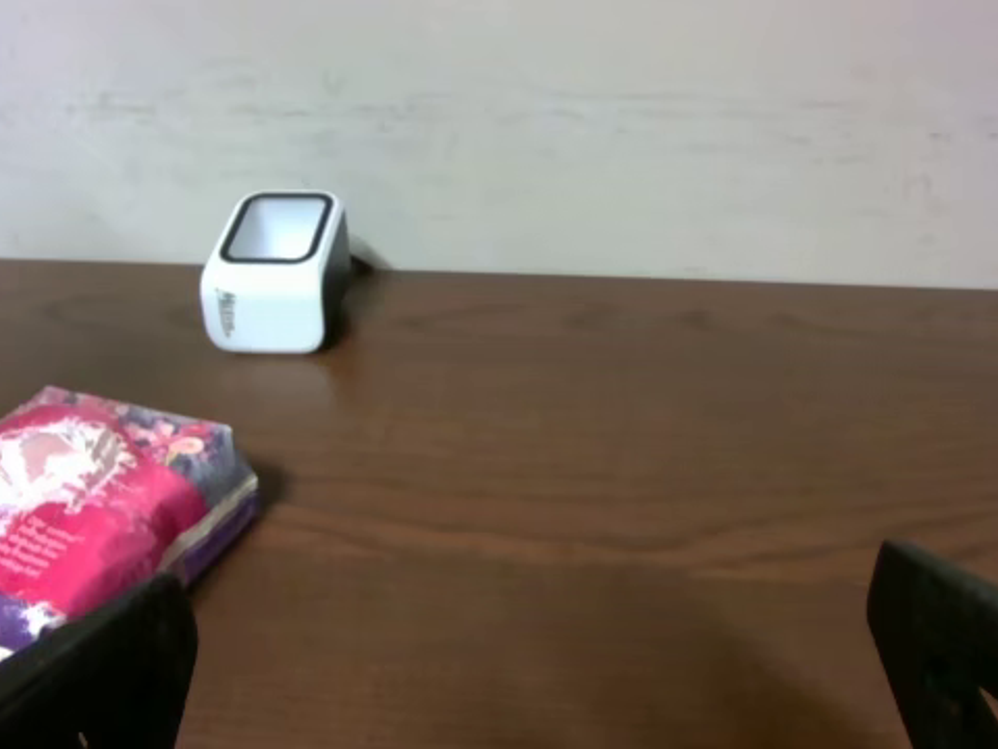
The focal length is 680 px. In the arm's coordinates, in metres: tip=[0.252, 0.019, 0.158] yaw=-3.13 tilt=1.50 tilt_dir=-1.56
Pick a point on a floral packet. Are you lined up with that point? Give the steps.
Floral packet: at (94, 496)
Going straight down, the gripper lands: below the picture
Error right in the picture ≈ -0.172 m
Error up in the picture ≈ 0.150 m
Picture right, in the arm's axes = (cos(yaw), sin(yaw)) = (cos(-3.13), sin(-3.13)) = (-1.000, -0.012)
Picture up, in the arm's axes = (-sin(yaw), cos(yaw)) = (0.012, -1.000)
Move = error right * picture right + error up * picture up = -0.172 * (-1.000, -0.012) + 0.150 * (0.012, -1.000) = (0.174, -0.148) m
Goal = tip + move = (0.252, 0.019) + (0.174, -0.148) = (0.426, -0.129) m
Distance to move = sqrt(0.174^2 + (-0.148)^2) = 0.228 m
Lined up (within 0.02 m)? 0.228 >= 0.02, so no
